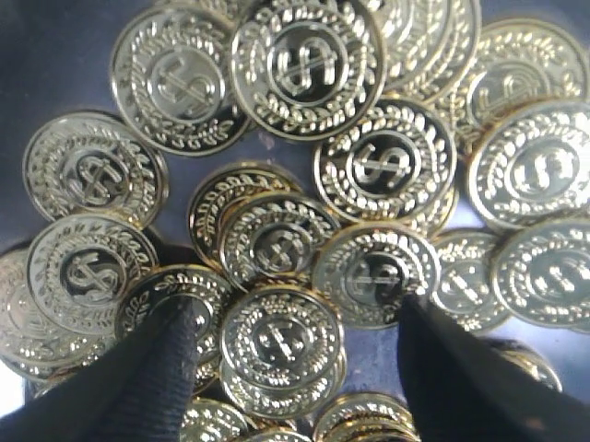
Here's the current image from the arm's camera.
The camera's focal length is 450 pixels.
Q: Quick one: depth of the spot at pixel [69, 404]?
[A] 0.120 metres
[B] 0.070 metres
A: [B] 0.070 metres
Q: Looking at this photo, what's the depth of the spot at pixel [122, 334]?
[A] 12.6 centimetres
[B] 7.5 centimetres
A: [A] 12.6 centimetres
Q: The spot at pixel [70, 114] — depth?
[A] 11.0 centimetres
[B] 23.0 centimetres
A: [A] 11.0 centimetres
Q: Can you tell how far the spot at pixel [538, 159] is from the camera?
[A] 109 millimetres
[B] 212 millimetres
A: [A] 109 millimetres
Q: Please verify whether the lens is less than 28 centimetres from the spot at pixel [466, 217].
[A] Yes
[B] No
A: [A] Yes
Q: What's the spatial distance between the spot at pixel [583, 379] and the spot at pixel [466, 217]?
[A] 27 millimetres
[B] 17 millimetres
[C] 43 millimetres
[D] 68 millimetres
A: [D] 68 millimetres
